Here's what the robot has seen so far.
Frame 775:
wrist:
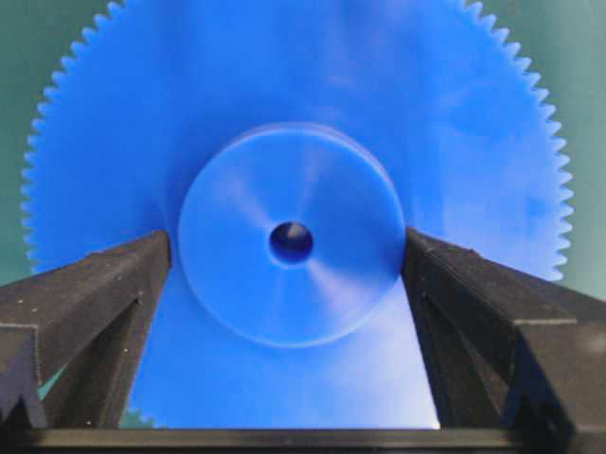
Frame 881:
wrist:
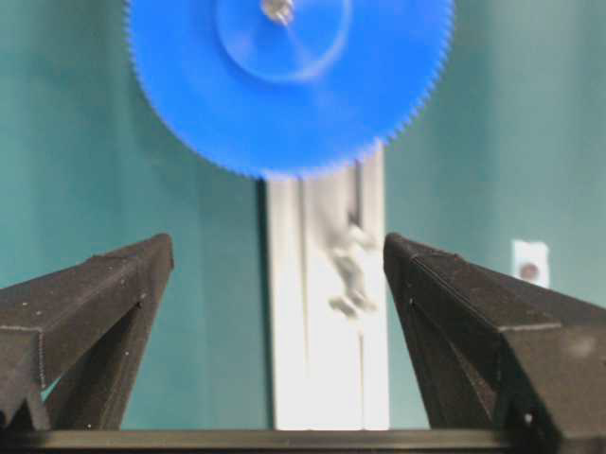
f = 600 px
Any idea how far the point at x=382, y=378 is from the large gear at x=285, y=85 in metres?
Best guess: 0.172 m.
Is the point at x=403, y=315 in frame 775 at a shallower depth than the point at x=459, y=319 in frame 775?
Nope
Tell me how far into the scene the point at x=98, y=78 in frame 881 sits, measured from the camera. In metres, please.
Its depth is about 0.352 m.
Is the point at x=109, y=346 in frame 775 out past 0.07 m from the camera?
Yep
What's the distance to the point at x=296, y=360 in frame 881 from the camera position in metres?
I'd estimate 0.347 m.
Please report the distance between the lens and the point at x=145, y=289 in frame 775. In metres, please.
Looks like 0.157 m.
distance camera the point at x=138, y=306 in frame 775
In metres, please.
It's roughly 0.153 m from the lens.
